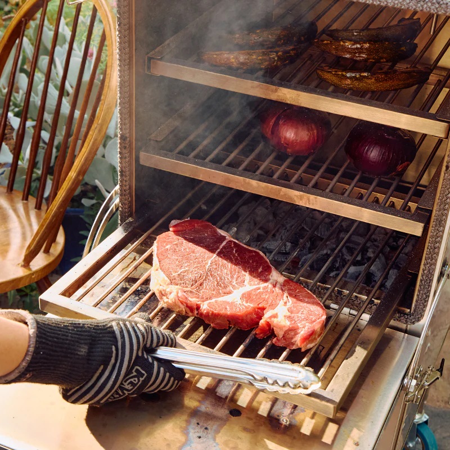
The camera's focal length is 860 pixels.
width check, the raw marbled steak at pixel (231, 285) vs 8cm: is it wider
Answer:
Yes
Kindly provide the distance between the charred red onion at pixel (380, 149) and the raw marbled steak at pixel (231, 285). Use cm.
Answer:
roughly 31.2cm
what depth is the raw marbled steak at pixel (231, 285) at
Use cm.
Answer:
Looks like 122.0cm.
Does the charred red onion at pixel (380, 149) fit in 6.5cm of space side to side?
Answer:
No
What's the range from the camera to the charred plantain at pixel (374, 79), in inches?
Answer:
Close to 48.2in.
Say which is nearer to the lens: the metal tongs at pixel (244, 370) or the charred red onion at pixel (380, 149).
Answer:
I'd say the metal tongs.
